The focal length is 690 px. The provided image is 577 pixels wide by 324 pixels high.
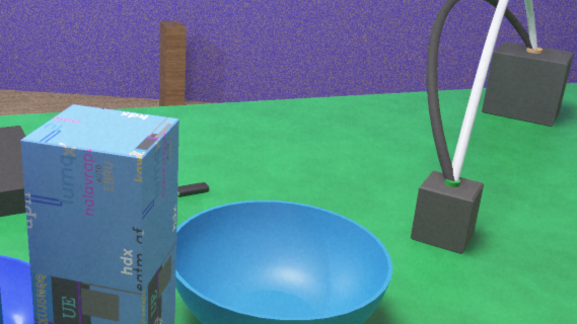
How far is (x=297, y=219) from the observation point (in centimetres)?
64.1

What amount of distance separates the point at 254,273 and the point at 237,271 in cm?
1.5

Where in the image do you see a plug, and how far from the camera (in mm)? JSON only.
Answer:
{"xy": [193, 189], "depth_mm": 779}

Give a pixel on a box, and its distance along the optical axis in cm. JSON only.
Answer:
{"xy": [102, 253], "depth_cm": 38.5}

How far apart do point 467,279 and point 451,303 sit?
1.86 inches

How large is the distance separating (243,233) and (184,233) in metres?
0.069

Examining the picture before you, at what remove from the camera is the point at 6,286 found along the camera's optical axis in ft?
1.846

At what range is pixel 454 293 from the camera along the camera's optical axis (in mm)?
648

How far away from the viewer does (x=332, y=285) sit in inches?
24.13

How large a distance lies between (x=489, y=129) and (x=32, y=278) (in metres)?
0.814

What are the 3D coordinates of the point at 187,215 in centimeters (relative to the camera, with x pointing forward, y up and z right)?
(73.9, -5.7, -10.9)

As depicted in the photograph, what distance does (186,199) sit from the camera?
77.1 cm

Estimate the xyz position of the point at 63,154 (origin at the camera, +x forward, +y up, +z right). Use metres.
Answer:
(0.365, 0.004, -0.121)

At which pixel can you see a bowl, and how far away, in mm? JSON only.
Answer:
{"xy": [279, 274], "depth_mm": 631}

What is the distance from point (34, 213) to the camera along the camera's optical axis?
1.256 feet

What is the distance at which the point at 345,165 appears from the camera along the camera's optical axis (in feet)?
2.941

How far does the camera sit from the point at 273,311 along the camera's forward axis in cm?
58.9
